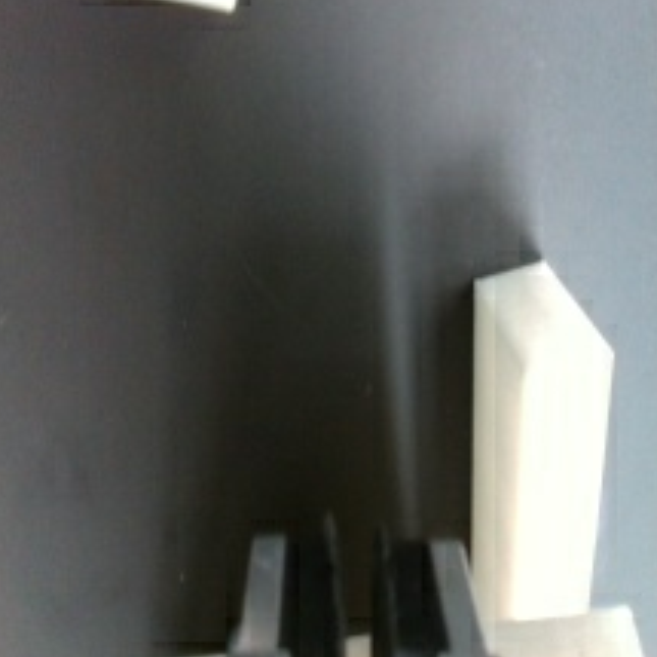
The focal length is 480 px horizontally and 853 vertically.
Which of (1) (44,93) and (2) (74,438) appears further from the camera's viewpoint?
(2) (74,438)

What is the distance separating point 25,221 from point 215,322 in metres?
0.046

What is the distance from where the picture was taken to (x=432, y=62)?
0.118 meters

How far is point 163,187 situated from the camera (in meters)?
0.118

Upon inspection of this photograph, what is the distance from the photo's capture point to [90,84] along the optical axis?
0.110 meters

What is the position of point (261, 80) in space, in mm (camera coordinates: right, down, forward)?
(-16, -33, 114)

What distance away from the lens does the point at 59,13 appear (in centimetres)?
10.6

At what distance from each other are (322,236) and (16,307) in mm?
77

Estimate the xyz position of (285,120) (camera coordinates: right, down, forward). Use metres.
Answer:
(-0.010, -0.029, 0.118)

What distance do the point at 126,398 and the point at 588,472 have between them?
0.120m

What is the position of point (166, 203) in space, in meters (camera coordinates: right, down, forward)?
(-0.040, -0.017, 0.119)

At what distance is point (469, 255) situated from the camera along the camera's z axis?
133 mm

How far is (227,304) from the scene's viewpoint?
0.128m

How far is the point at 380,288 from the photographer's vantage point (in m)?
0.133

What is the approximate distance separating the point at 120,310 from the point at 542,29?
0.373ft

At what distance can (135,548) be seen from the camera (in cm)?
14.5

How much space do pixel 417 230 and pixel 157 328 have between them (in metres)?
0.071

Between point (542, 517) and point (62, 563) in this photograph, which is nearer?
point (542, 517)

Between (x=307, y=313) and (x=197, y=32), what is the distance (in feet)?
0.158

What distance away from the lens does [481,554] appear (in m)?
0.149
